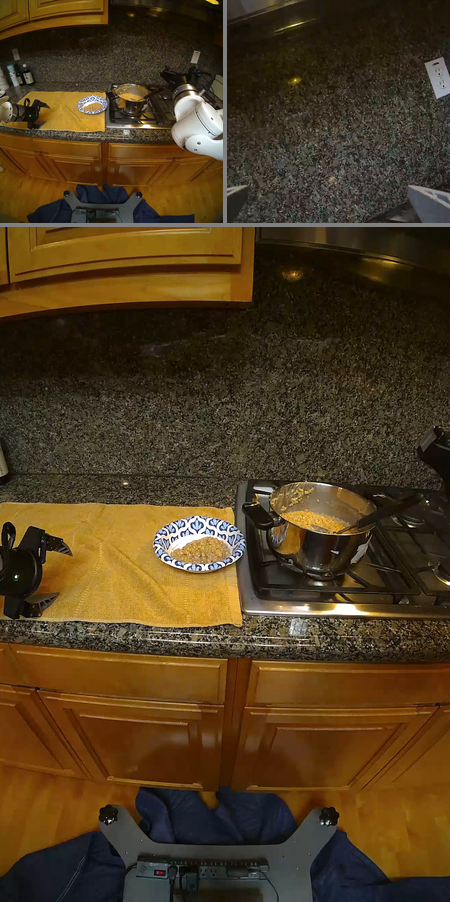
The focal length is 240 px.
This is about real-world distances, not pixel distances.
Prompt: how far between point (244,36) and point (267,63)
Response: 9.2 cm

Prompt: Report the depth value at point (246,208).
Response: 57.9 cm

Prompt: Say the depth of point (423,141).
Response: 69.3 cm

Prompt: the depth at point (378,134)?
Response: 66.4 cm

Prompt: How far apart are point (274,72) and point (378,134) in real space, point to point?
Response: 32.9 cm

